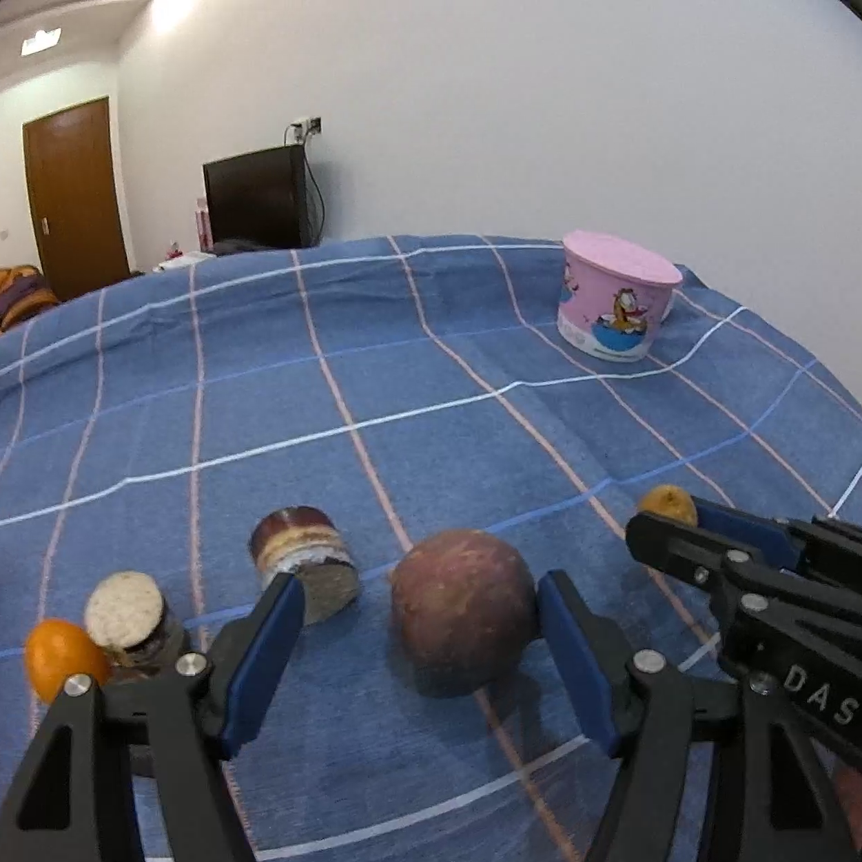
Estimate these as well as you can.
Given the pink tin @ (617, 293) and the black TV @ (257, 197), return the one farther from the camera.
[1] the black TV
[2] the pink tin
1
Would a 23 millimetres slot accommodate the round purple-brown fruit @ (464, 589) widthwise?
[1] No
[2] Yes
1
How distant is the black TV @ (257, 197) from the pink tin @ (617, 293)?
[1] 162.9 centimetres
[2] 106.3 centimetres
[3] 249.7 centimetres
1
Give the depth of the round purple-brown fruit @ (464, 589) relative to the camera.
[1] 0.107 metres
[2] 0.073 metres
1
